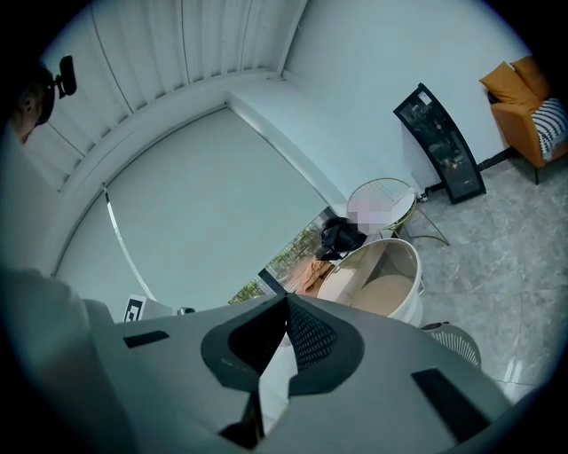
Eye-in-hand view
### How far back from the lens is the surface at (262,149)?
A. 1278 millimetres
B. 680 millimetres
A

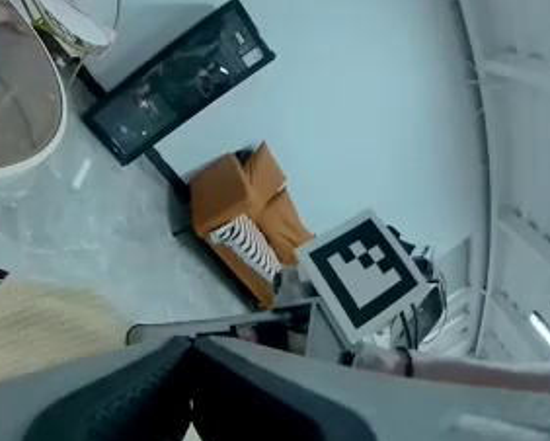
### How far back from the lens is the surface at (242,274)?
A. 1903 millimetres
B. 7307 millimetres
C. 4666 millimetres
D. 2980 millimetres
A

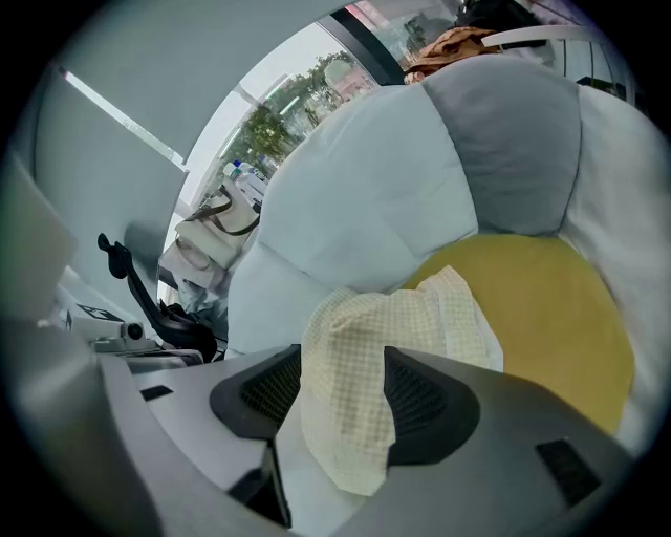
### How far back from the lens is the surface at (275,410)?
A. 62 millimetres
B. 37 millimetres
A

